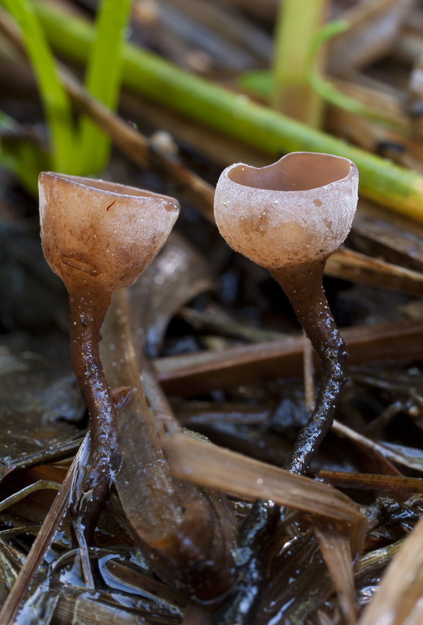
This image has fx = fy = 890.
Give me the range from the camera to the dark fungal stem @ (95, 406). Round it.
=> About 2 inches from the camera.
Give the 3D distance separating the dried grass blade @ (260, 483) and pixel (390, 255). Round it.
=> approx 1 inch
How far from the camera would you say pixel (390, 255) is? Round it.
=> 2 inches.
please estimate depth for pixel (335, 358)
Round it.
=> Its depth is about 2 inches.
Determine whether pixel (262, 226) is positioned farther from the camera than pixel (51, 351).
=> no
